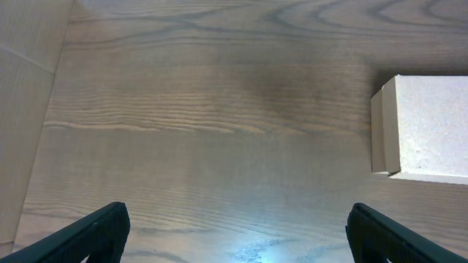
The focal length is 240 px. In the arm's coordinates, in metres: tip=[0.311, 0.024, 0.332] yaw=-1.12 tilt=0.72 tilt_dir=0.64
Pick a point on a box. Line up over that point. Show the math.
Box: at (420, 102)
Spot straight below the gripper: (266, 197)
Gap right in the image ≈ 0.213 m
Gap up in the image ≈ 0.127 m
Image right, in the arm's axes = (cos(yaw), sin(yaw)) = (cos(-1.12), sin(-1.12)) = (0.436, -0.900)
Image up, in the arm's axes = (-sin(yaw), cos(yaw)) = (0.900, 0.436)
Move = gap right × image right + gap up × image up = 0.213 × (0.436, -0.900) + 0.127 × (0.900, 0.436) = (0.207, -0.136) m
Goal = tip + move = (0.311, 0.024) + (0.207, -0.136) = (0.518, -0.112) m
Length of the move = √(0.207² + (-0.136)²) = 0.248 m
Lined up before moving (within 0.02 m)? 0.248 ≥ 0.02, so no
